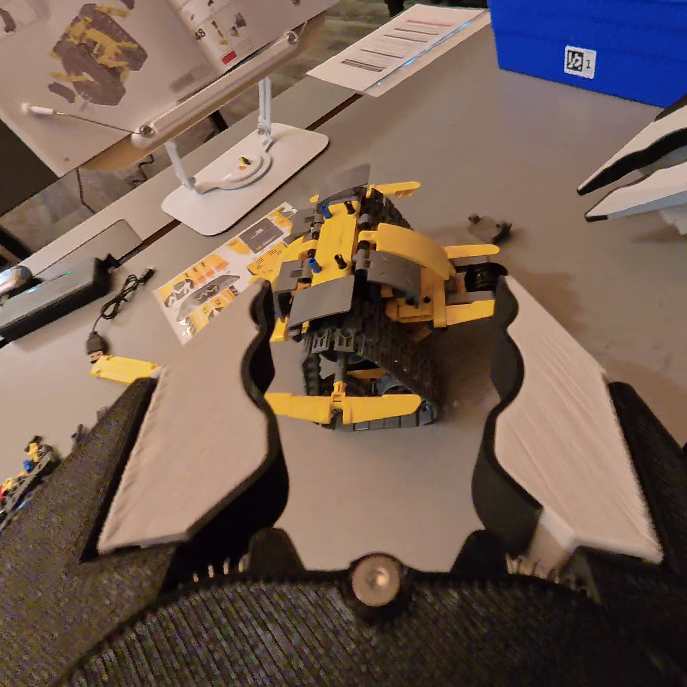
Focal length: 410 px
Input: Depth check: is point (594, 152) in front of point (678, 237) from the camera's point of view? Write 1 for yes and 0 for no.
Output: 0
Input: Please verify whether the lens is less than 540 cm from point (45, 226). Write 1 for yes and 0 for no.
Output: 1
Input: In this picture, how far from the camera is point (327, 271)? Answer in centimetres.
Output: 24.0
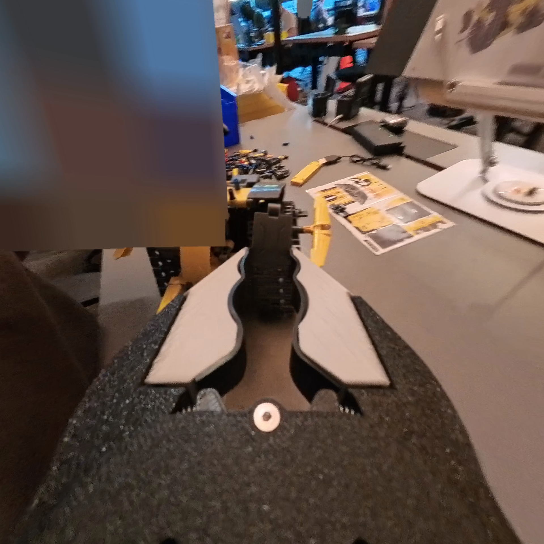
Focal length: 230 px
Input: Depth check: is point (299, 406) in front of point (235, 463) from the camera's point of view? Write 1 for yes and 0 for no.
Output: 0
Input: Please verify whether the lens is less than 10 cm from point (420, 303). Write 1 for yes and 0 for no.
Output: 0
Input: In this picture, how far from the camera is point (7, 488)? Answer in centimetres.
Output: 12.9
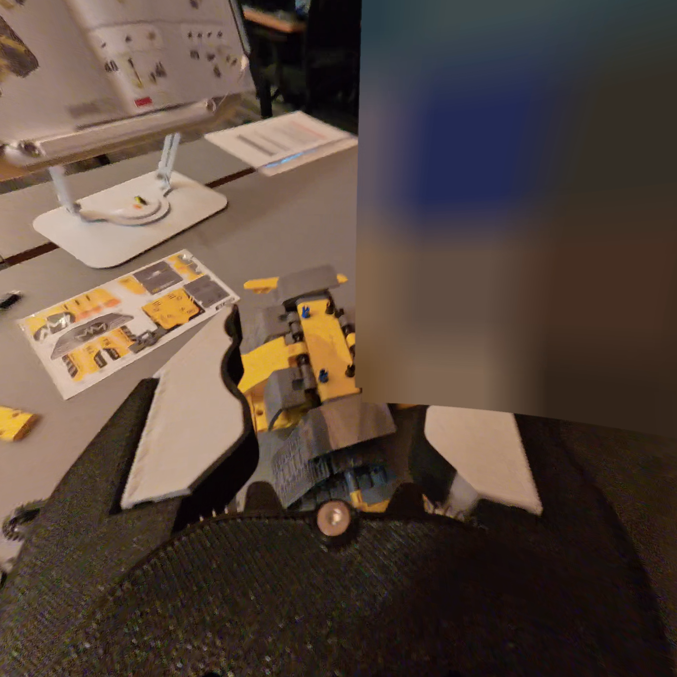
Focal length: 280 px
Input: Depth check: is point (456, 660) in front of point (98, 332) from the camera's point of view? Write 1 for yes and 0 for no.
Output: 1
Input: Please verify whether the lens is less than 100 cm from point (86, 162). Write 1 for yes and 0 for no.
Output: 0
Input: In this picture, how far from the camera is point (80, 180)? Answer in centimetres.
Output: 46.7
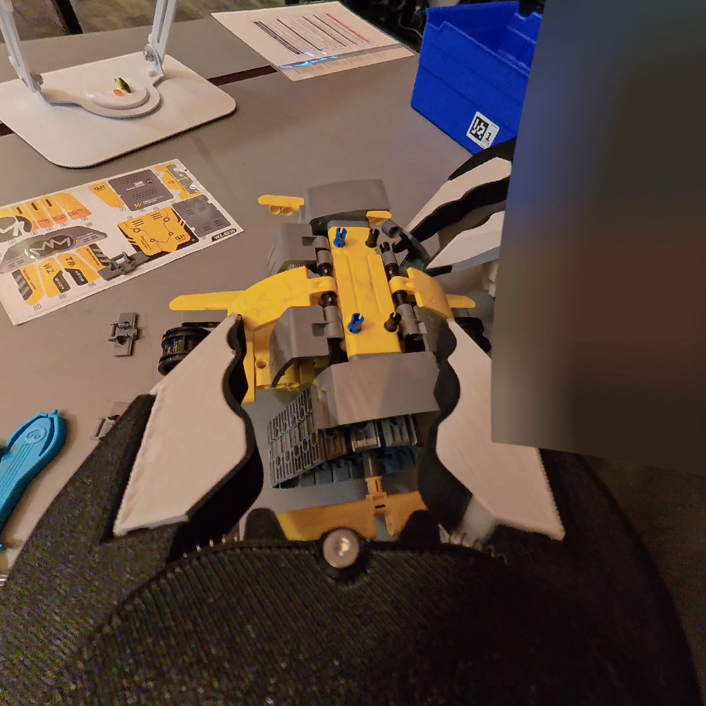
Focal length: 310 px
Input: Depth check: is point (47, 172) in front of point (500, 12) from the camera's point of view? Write 1 for yes and 0 for no.
Output: 1
Input: Please verify whether the lens is less than 20 cm from point (117, 191). Write 1 for yes and 0 for no.
Output: 0
Input: In this picture, how far from the camera is point (448, 486)? Answer in centimetres.
Output: 6.9
